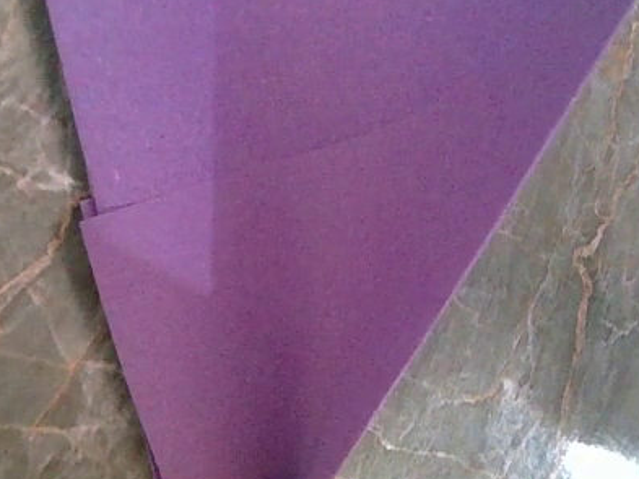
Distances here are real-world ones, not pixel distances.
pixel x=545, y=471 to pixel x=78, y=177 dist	0.111 m
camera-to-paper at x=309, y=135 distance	0.084 m
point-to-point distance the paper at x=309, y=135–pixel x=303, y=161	0.003 m
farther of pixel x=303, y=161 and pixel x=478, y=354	pixel x=478, y=354
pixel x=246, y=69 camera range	0.081 m
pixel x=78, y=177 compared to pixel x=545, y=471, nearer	pixel x=78, y=177
